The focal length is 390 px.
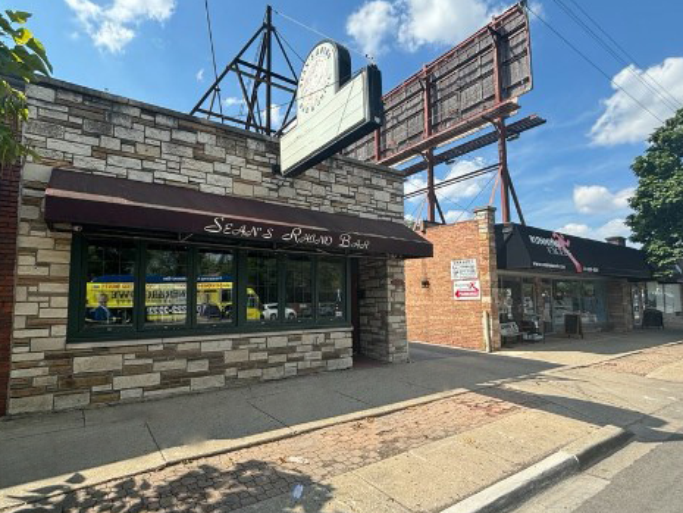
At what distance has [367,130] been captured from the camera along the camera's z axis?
19.6ft

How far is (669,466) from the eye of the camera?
4678 millimetres

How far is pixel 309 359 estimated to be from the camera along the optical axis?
26.4ft

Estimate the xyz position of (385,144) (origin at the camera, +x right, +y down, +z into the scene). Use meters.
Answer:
(2.10, -5.52, 19.86)

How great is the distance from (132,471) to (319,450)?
2043 mm

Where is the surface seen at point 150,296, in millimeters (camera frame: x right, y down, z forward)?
(-3261, 678, 6253)

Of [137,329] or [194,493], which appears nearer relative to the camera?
[194,493]

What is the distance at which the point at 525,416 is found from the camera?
6014 millimetres

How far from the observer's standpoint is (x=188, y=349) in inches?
253

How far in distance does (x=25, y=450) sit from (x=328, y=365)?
5.46 metres

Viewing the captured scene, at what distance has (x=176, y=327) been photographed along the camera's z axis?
642cm

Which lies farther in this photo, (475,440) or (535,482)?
(475,440)

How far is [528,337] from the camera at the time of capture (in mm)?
15083

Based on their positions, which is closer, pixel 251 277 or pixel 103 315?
pixel 103 315

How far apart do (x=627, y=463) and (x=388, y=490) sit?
3095 mm

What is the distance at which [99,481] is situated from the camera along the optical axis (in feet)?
11.3

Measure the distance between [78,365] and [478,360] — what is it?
930 centimetres

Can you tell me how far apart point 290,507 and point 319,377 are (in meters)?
4.63

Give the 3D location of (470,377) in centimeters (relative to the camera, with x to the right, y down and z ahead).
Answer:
(277, 264, 861)

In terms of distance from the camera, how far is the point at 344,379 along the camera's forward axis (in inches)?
303

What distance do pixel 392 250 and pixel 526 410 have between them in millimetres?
3737

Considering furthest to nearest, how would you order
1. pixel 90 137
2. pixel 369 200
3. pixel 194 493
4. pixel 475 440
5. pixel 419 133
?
pixel 419 133
pixel 369 200
pixel 90 137
pixel 475 440
pixel 194 493

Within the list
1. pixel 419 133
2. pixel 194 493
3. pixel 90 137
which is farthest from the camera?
pixel 419 133
